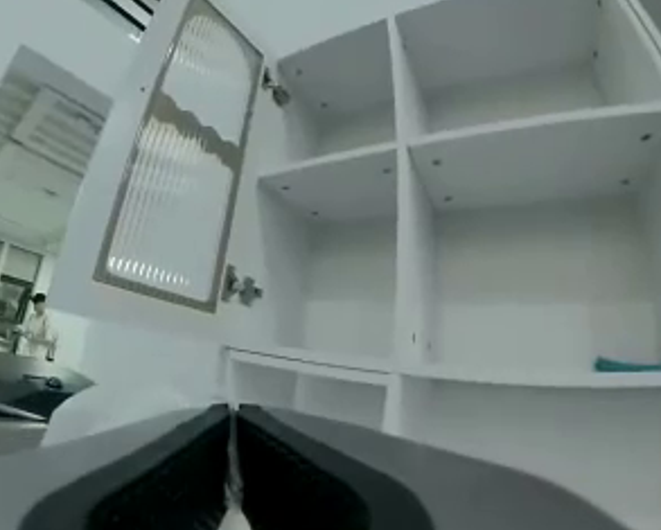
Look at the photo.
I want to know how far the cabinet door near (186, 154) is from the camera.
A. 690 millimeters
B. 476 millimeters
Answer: B
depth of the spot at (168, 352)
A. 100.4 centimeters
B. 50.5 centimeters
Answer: A
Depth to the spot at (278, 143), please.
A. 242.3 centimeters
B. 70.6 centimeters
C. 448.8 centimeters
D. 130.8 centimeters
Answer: B
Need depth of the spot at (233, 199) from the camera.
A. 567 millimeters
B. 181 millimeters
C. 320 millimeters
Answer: A
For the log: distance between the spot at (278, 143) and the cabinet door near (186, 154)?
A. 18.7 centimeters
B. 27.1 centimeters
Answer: B
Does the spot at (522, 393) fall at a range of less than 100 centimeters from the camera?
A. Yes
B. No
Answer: A
